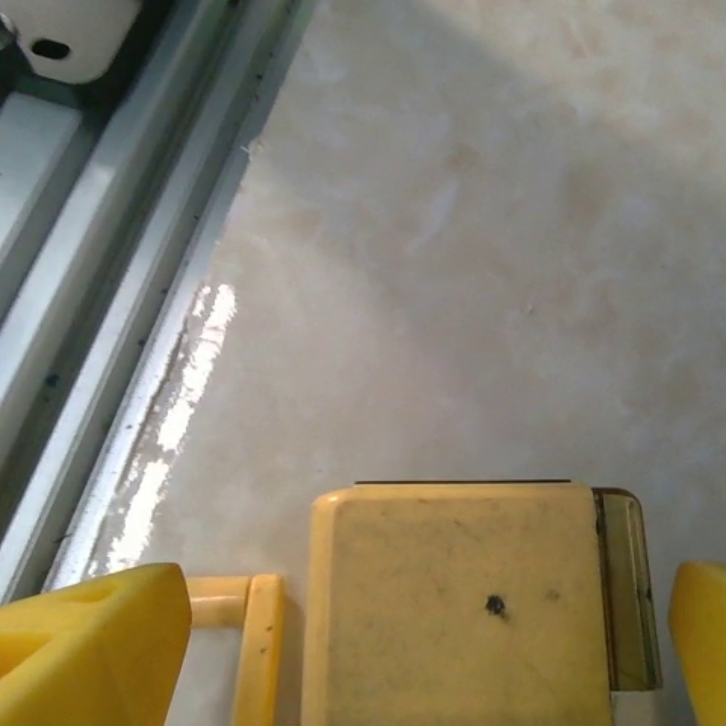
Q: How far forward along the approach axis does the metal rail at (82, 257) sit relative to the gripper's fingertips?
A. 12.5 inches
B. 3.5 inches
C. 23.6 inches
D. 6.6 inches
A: B
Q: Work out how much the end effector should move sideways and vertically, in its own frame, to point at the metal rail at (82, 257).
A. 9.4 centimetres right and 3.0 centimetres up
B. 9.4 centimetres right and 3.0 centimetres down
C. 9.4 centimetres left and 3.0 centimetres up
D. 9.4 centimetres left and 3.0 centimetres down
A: C
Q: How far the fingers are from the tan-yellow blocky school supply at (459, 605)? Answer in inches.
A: 0.2 inches
